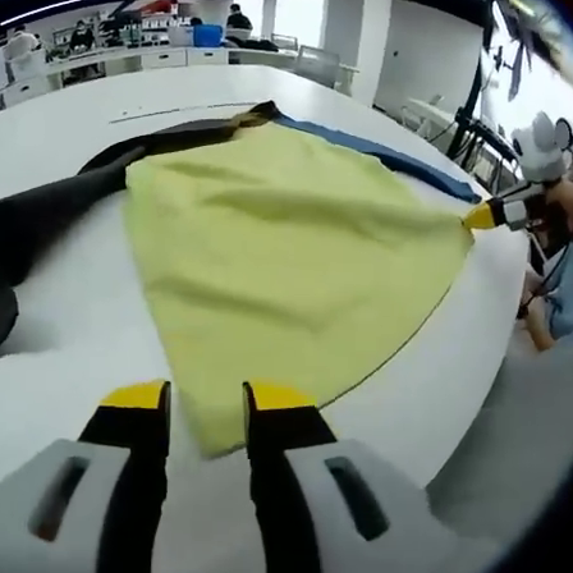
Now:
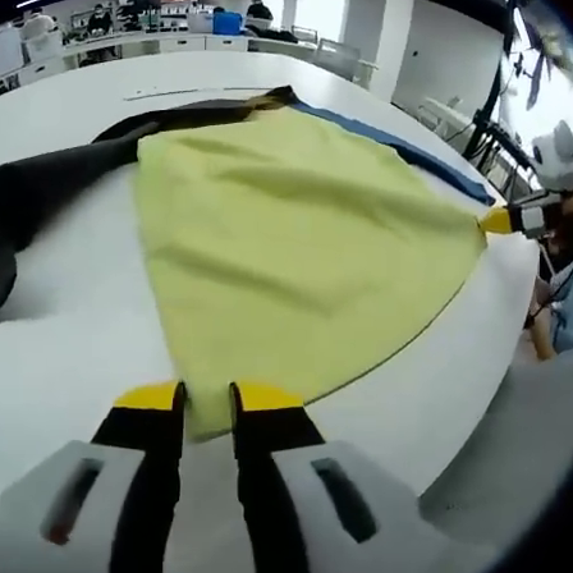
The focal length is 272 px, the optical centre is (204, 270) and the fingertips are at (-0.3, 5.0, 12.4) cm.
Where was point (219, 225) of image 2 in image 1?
[211, 252]
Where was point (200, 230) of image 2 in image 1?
[193, 259]
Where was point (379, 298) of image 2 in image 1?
[367, 309]
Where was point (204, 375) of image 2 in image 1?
[208, 398]
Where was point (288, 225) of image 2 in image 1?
[277, 250]
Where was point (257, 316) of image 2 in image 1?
[253, 340]
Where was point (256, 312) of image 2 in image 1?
[252, 336]
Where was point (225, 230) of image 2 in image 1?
[217, 257]
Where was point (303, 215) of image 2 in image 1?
[291, 238]
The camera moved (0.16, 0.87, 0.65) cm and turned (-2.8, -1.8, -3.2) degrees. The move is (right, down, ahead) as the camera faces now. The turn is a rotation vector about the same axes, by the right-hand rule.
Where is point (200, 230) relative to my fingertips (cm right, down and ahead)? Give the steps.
Same point in image 1: (193, 259)
Lens distortion: small
Corrected for the turn = (193, 259) rotated by (2.8, 1.8, 3.2) degrees = (203, 245)
Shift in y = 245 - 230 = 15 px
Pixels from centre = 245 - 270 = -25 px
Depth = (focal length * move down - pixels from centre * move ahead) / shift = (272 * 0.87 - (-25) * 0.65) / 15 = (236.64 - (-16.25)) / 15 = 252.89 / 15 = 16.9 cm
Right of the camera = (x - centre x) * depth / focal length = (200 - 204) * 16.9 / 272 = -0.2 cm
Down from the camera = (y - centre y) * depth / focal length = (230 - 270) * 16.9 / 272 = -2.5 cm
From the fingertips = (right, down, depth) - fingertips = (-0.2, -2.5, 16.9) - (-0.3, 5.0, 12.4) = (0.1, -7.5, 4.5) cm
Would the fingertips close on that exact spot? no
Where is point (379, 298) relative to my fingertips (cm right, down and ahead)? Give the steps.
Same point in image 1: (367, 309)
Lens distortion: too large to triangulate
Depth by eye ~ 14.7 cm
Right of the camera ~ 11.2 cm
Down from the camera ~ 1.8 cm
From the fingertips = (right, down, depth) - fingertips = (11.2, 1.8, 14.7) - (-0.3, 5.0, 12.4) = (11.5, -3.2, 2.3) cm
Would the fingertips close on that exact spot? no
